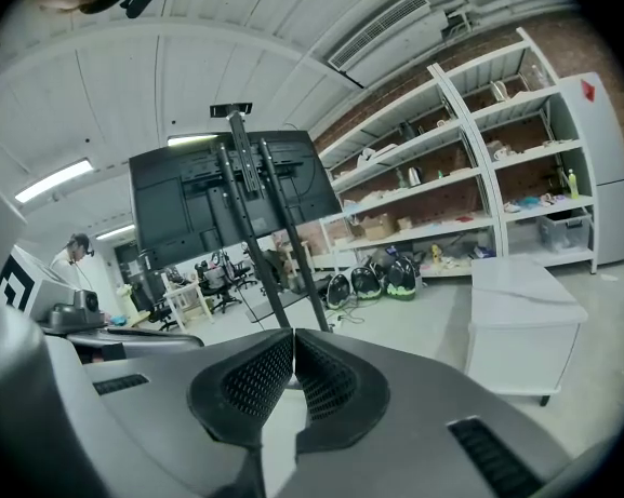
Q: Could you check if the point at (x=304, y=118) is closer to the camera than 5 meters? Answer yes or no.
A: Yes.
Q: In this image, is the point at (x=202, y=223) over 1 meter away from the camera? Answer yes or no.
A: No.
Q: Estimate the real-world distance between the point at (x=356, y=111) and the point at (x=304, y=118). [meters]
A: Approximately 0.94 meters.
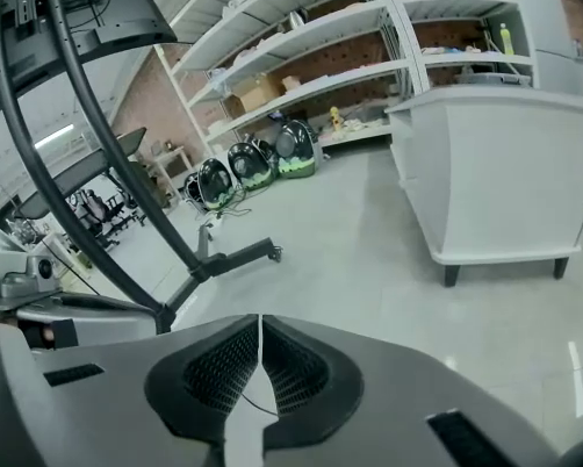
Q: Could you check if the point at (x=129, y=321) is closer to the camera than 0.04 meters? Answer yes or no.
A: No.
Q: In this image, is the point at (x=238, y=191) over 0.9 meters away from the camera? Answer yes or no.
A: Yes.
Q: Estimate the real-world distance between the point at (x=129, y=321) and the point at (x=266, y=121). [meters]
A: Approximately 2.31 meters.
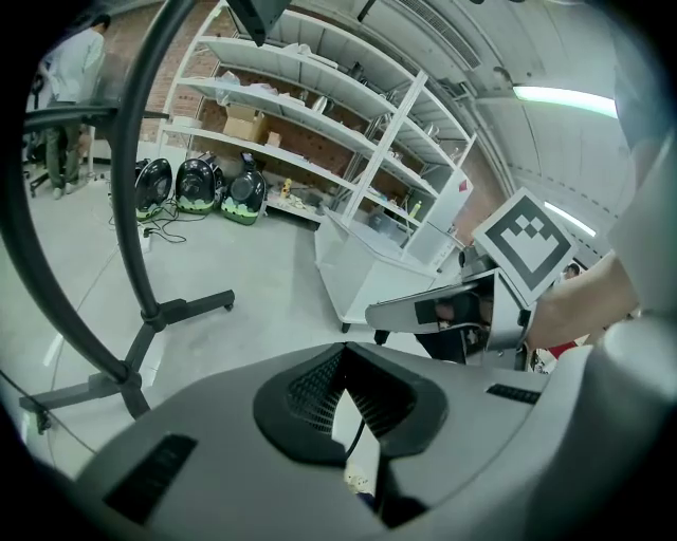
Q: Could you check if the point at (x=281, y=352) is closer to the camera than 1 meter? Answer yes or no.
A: Yes.
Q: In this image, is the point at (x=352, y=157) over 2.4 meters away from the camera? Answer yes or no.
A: No.
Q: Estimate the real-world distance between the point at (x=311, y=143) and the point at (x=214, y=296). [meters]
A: Approximately 2.00 meters.
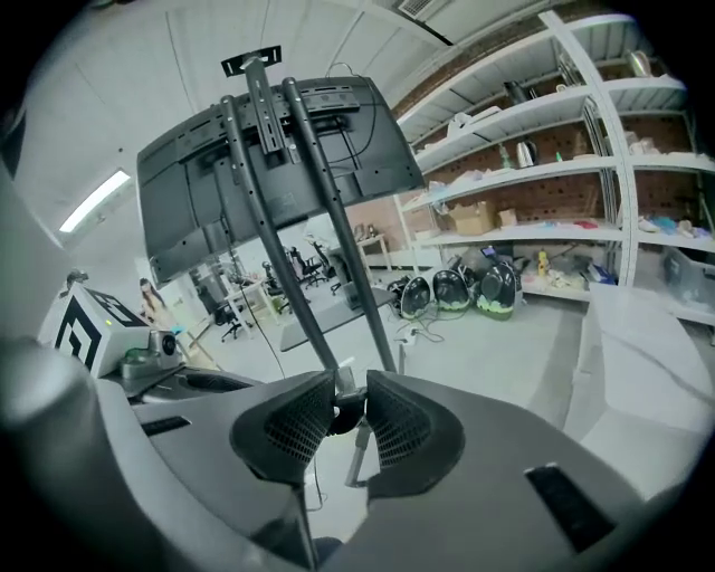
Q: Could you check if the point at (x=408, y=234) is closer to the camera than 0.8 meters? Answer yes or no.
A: No.
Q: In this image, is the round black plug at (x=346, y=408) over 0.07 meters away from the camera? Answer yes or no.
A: Yes.
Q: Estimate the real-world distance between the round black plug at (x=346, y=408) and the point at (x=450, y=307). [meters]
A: Approximately 1.56 meters.
